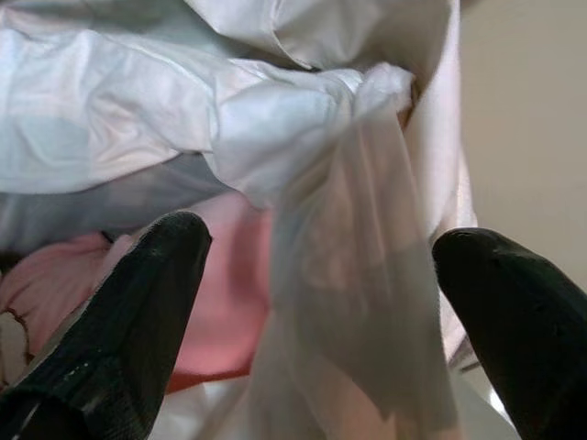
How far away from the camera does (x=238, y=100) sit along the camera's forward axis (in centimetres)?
21.8

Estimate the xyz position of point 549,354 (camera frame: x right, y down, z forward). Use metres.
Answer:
(0.044, 0.024, 0.063)

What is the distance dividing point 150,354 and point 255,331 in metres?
0.145

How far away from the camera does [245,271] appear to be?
22.3cm

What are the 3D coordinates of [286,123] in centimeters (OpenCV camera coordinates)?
(-0.4, -5.3, 21.4)

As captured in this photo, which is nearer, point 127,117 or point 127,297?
point 127,297

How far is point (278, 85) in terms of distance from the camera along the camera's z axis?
0.217 meters

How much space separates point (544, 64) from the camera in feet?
0.842

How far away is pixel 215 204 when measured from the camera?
26.1 centimetres

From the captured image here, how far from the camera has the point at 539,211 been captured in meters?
0.344

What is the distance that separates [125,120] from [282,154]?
0.121 m

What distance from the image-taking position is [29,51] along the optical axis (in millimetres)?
261

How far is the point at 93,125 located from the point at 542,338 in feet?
0.929

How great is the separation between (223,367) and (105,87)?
0.200 meters

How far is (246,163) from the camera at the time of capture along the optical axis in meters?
0.236

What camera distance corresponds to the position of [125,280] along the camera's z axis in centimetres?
6.7

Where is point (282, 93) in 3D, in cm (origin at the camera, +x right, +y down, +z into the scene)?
(-0.6, -7.1, 21.3)

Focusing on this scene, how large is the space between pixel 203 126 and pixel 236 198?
0.175ft

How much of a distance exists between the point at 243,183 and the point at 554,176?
26.0 centimetres

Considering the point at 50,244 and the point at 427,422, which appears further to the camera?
the point at 50,244

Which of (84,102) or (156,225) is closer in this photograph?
(156,225)

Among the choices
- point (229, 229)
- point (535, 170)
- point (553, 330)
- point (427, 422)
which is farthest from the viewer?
point (535, 170)

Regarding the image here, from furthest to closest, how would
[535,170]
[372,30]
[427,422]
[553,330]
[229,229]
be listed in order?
[535,170], [229,229], [372,30], [427,422], [553,330]
